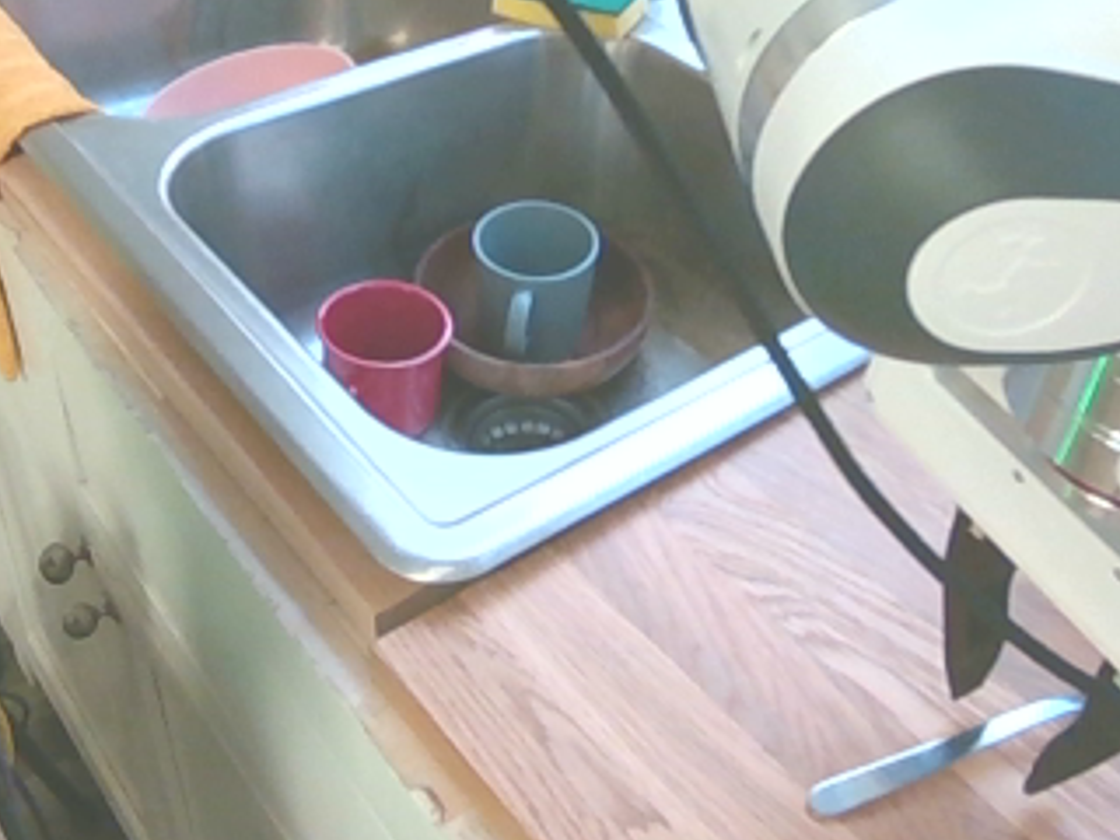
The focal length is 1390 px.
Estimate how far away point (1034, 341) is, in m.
0.320
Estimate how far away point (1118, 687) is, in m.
0.446
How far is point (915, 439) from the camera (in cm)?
49.8
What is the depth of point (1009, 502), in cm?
46.0
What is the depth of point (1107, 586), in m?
0.428
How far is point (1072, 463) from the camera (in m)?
0.393
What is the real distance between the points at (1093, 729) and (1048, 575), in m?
0.058
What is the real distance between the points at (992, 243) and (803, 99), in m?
0.053
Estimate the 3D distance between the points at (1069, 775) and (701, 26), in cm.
29.6
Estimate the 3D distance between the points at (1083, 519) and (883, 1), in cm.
20.2
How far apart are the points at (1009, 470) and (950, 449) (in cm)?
2.8
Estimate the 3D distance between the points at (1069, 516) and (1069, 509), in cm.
0.2
